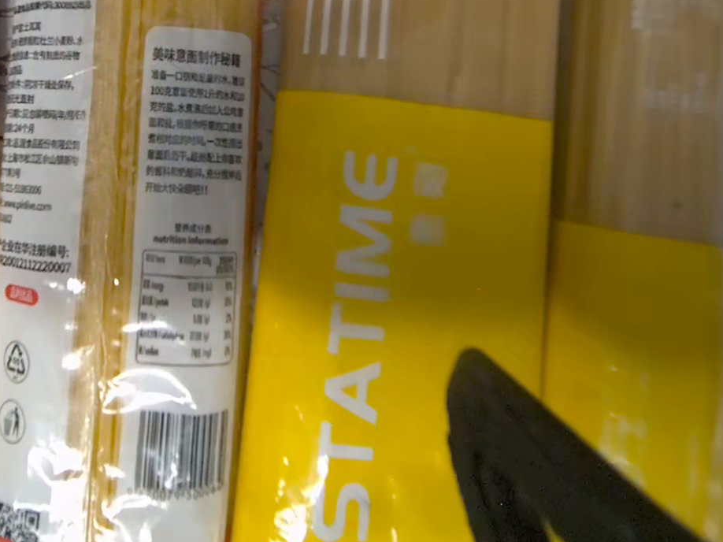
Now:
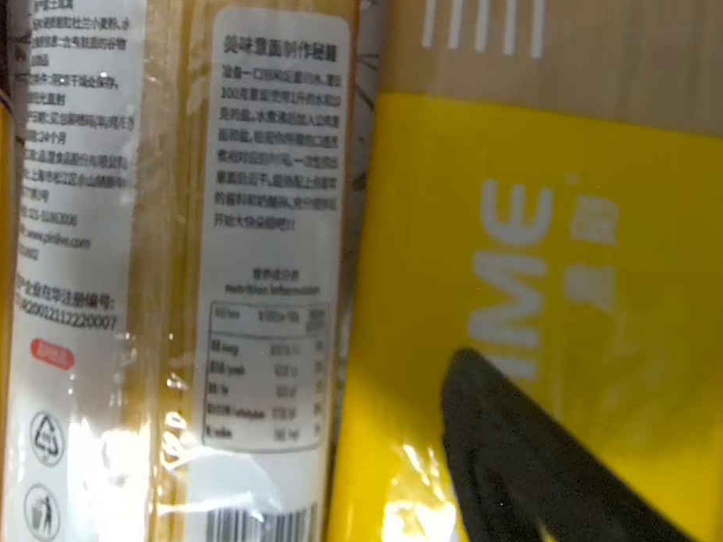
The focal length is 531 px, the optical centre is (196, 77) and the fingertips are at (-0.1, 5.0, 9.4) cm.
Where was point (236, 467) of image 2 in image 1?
[162, 380]
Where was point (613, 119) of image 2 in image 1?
[443, 104]
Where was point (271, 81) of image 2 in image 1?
[189, 81]
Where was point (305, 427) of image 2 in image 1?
[216, 348]
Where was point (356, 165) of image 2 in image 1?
[262, 147]
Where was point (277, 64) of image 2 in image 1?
[193, 69]
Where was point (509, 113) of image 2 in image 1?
[365, 102]
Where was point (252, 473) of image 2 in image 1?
[174, 385]
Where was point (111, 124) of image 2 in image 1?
[68, 116]
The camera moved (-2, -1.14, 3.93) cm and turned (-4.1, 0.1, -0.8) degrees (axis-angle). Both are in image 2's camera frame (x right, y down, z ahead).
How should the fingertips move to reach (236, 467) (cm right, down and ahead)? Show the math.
In image 1: (162, 380)
Lens distortion: small
With the camera's turn undone = (162, 380) rotated by (4.1, -0.1, 0.8) degrees = (159, 331)
Parallax in y = 331 - 467 = -136 px
Pixels from centre = 331 - 77 = 254 px
Depth = (focal length * move down - pixels from centre * move ahead) / parallax = (531 * (-1.14) - 254 * 3.93) / (-136) = (-605.34 - 998.22) / (-136) = -1603.56 / (-136) = 11.8 cm
Right of the camera: about 0.9 cm
Down from the camera: about 8.1 cm
Offset = (right, down, depth) - fingertips = (0.9, 8.1, 11.8) - (-0.1, 5.0, 9.4) = (1.0, 3.1, 2.4) cm
Is that point where the fingertips would close? no
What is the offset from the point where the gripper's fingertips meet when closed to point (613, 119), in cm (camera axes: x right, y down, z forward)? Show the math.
In image 1: (443, 104)
Lens distortion: small
With the camera's turn undone = (443, 104) rotated by (4.1, -0.1, 0.8) degrees = (441, 69)
Parallax in x = 441 - 613 = -172 px
Pixels from centre = 441 - 196 = 245 px
Depth = (focal length * move right - pixels from centre * move ahead) / parallax = (531 * (-2) - 245 * 3.93) / (-172) = (-1062 - 962.85) / (-172) = -2024.85 / (-172) = 11.8 cm
Right of the camera = (x - centre x) * depth / focal length = (613 - 196) * 11.8 / 531 = 9.3 cm
Down from the camera = (y - centre y) * depth / focal length = (119 - 77) * 11.8 / 531 = 0.9 cm
Offset = (right, down, depth) - fingertips = (9.3, 0.9, 11.8) - (-0.1, 5.0, 9.4) = (9.4, -4.1, 2.4) cm
Is that point where the fingertips would close? no
